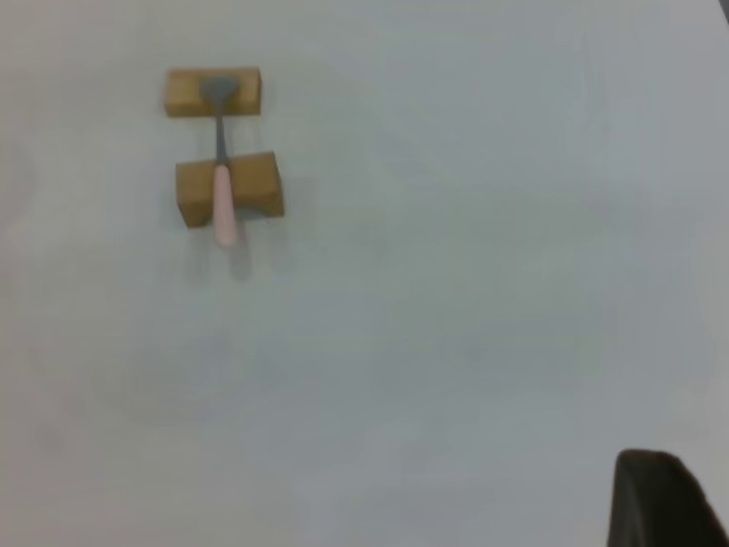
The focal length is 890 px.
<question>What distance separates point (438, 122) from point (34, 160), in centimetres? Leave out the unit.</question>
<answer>26.9</answer>
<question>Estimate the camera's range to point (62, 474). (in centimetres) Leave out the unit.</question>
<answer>48.4</answer>
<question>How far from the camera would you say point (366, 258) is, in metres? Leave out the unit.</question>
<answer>0.553</answer>
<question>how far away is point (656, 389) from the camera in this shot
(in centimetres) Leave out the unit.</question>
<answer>50.7</answer>
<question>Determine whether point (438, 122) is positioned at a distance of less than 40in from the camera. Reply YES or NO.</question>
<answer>YES</answer>
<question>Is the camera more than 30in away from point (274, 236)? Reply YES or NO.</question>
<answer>NO</answer>
